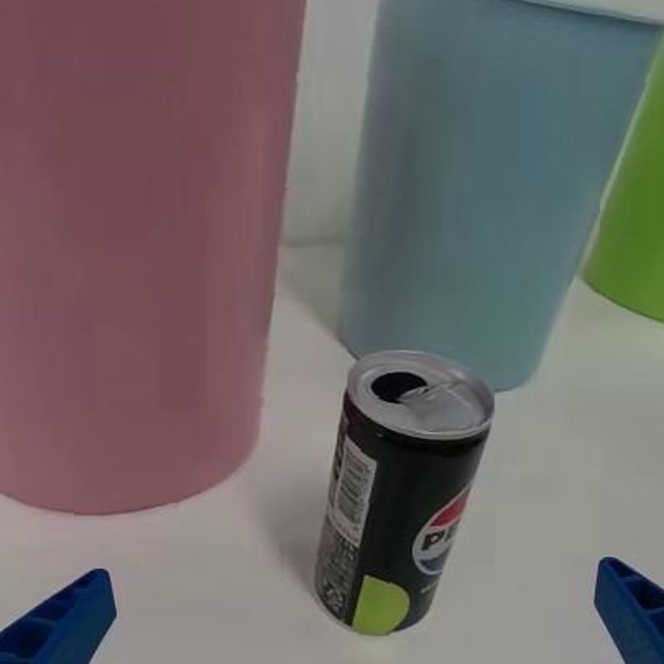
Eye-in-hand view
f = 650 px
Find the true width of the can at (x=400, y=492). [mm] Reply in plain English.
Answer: Close to 49 millimeters.
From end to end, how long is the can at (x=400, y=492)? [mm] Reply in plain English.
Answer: Roughly 114 millimeters.
